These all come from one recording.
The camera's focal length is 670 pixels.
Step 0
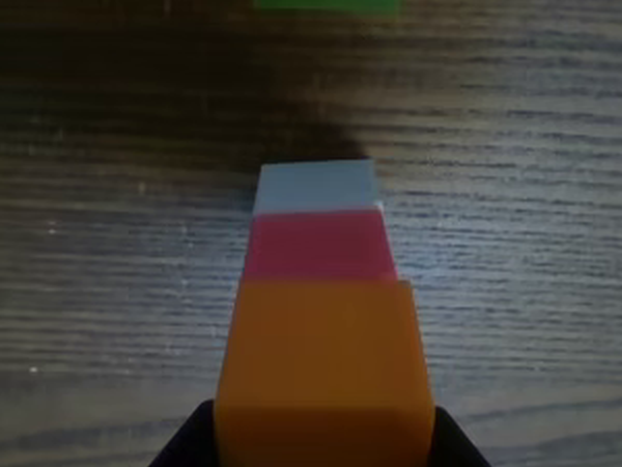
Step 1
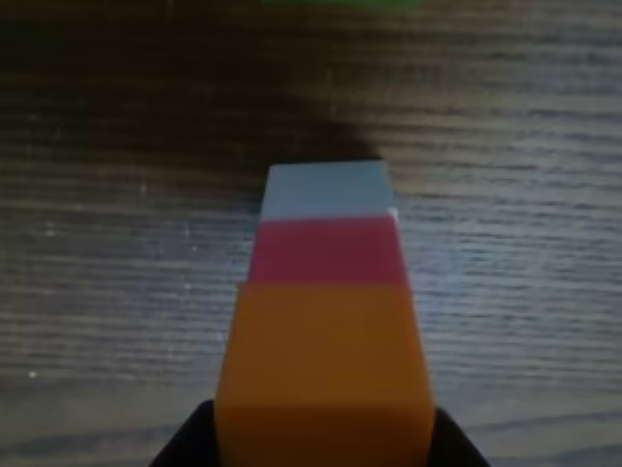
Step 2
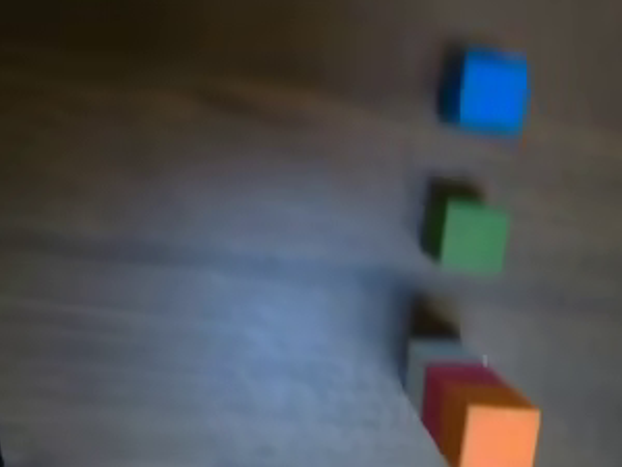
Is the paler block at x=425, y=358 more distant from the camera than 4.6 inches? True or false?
true
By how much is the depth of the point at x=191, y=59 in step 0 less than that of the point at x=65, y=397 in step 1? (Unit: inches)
1.2 inches
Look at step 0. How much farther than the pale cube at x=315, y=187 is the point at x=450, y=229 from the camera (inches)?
approximately 1.0 inches
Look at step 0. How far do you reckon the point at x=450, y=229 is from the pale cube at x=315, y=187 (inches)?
approximately 1.7 inches
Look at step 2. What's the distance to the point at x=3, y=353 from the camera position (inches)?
approximately 10.7 inches
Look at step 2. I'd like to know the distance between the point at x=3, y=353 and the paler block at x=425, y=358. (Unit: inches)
approximately 6.7 inches
